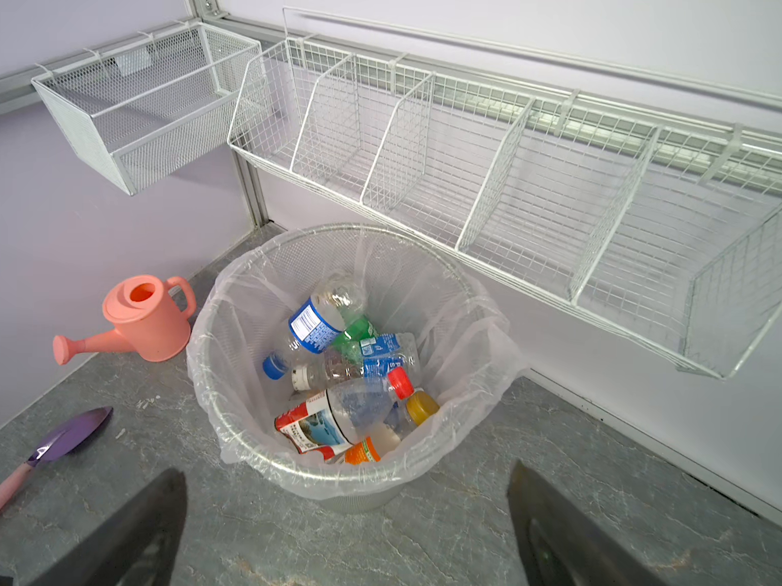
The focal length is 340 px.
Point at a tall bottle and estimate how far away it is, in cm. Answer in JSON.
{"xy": [332, 309], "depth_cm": 40.4}
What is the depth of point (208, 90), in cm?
61.6
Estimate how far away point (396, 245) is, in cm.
37.9
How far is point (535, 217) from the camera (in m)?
0.441
